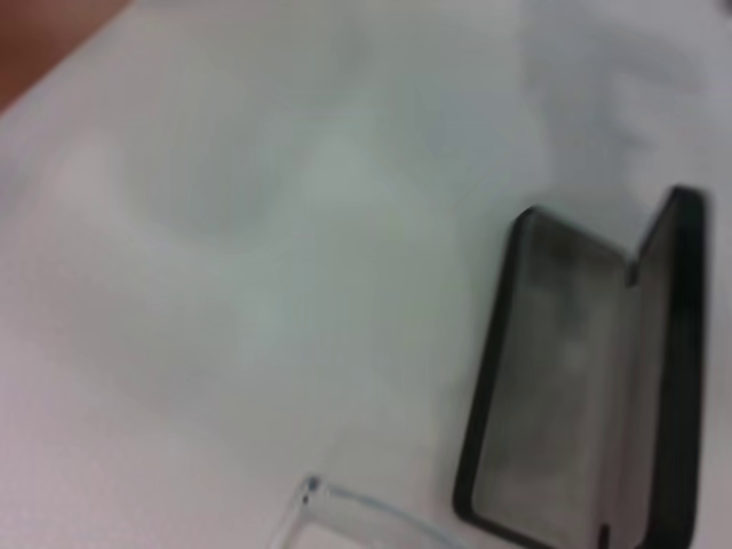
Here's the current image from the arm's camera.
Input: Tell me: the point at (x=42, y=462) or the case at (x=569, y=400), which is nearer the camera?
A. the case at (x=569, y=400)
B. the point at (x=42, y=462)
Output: B
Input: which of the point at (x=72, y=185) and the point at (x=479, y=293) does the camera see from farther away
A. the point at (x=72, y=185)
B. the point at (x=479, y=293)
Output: B
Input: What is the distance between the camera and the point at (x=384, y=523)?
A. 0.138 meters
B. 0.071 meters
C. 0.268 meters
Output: C
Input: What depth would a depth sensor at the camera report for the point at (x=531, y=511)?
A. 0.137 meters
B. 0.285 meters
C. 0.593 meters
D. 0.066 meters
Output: B
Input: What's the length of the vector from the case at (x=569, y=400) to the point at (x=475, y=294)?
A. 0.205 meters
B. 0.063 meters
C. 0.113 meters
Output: B
